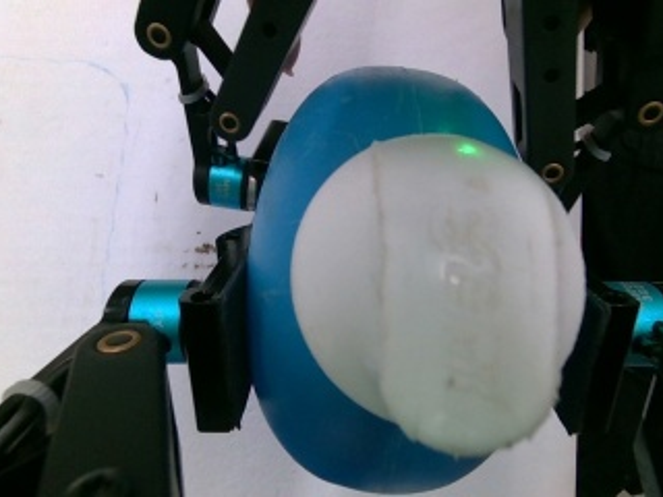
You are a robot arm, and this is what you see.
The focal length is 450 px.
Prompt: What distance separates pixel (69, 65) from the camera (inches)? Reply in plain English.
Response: The camera is 12.0 in from pixel (69, 65).

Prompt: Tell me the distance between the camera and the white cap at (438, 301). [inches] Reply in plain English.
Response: Somewhere near 2.3 in.

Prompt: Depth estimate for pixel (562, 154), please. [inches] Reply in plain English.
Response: Around 4.5 in.

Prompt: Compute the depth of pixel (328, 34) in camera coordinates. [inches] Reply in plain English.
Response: Maybe 11.8 in.

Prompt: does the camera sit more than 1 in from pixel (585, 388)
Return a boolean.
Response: true

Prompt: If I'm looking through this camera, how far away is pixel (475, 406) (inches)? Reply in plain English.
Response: Its depth is about 2.3 in.

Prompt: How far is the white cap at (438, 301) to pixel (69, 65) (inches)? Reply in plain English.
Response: Somewhere around 13.2 in.

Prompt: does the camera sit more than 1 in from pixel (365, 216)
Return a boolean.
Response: true

